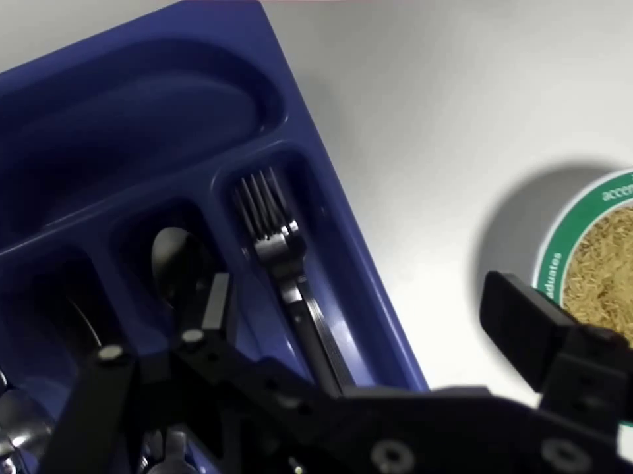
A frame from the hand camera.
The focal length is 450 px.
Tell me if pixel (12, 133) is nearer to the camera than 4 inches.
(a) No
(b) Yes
a
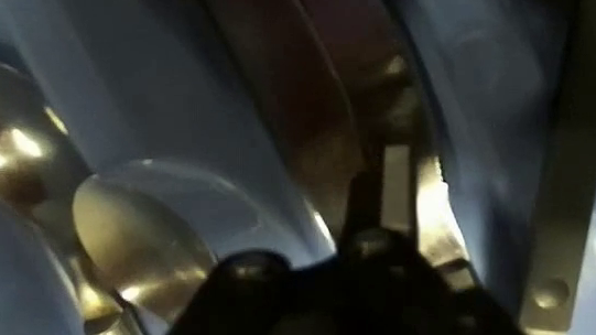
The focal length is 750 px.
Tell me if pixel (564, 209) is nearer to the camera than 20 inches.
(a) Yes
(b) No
a
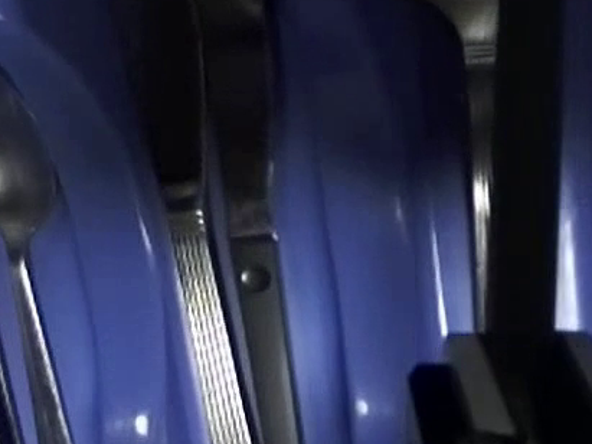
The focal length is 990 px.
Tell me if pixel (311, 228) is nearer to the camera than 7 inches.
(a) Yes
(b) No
b
